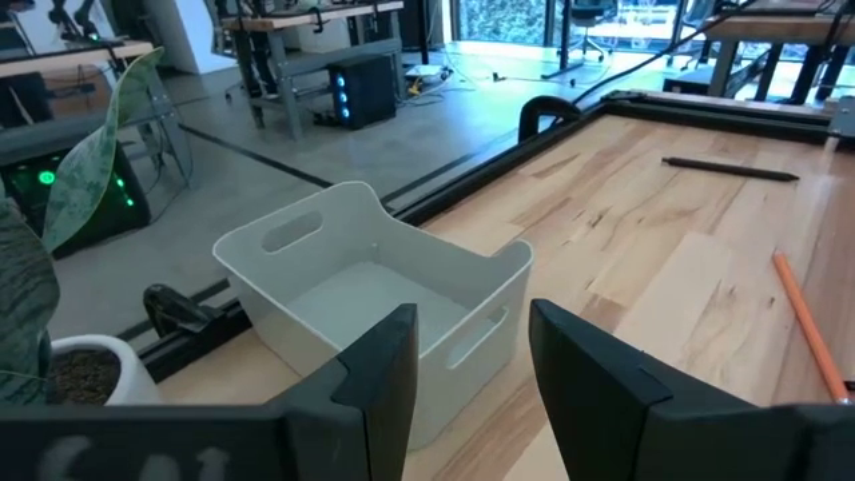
Tapping the orange pencil at (830, 369) on its right edge sends it which way, away from the centre or toward the centre of the image? toward the centre
If you guide a person sharing the camera's view toward the white pot at (135, 392) by clock directions, with 12 straight ahead, is it closer to 9 o'clock or 3 o'clock? 9 o'clock
To lose sight of the white pot at (135, 392) as quickly as possible by panning, which way should the camera go, right or left? right
